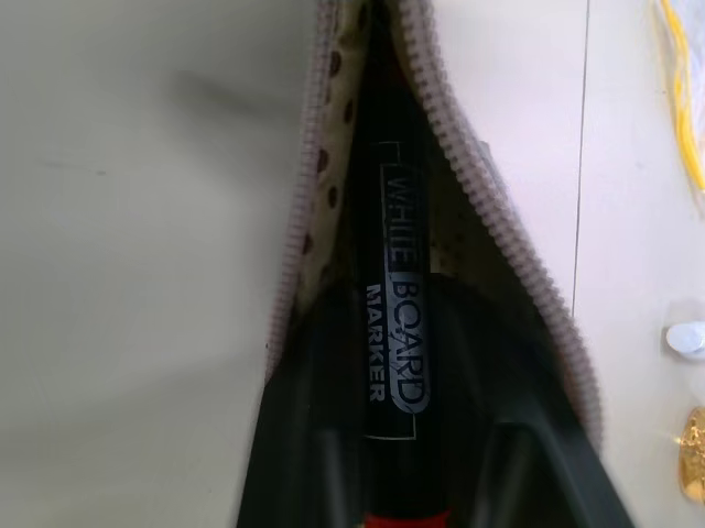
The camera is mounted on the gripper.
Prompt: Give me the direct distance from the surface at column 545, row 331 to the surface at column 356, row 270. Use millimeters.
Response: 37mm

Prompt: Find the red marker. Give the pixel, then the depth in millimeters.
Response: column 399, row 363, 84mm

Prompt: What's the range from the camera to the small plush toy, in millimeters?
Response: not in the image

